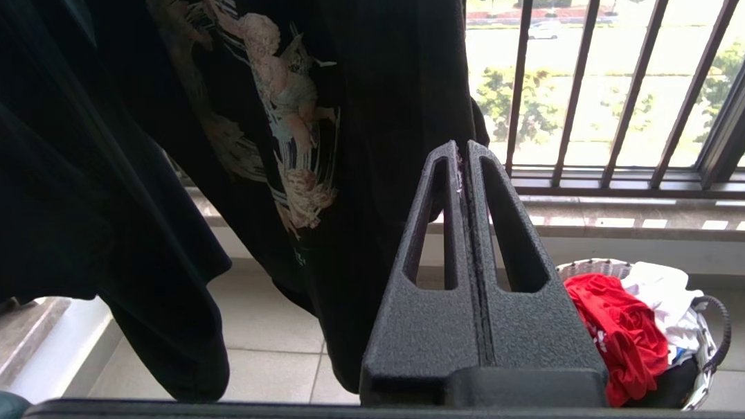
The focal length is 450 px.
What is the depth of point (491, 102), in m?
1.056
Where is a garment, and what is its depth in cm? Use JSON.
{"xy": [615, 316], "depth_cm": 80.4}
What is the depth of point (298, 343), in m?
1.224
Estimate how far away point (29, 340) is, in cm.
100.9
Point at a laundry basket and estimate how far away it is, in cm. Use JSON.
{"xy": [612, 267], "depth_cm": 96.8}
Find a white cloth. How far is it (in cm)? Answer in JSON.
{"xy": [656, 282], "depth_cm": 90.4}
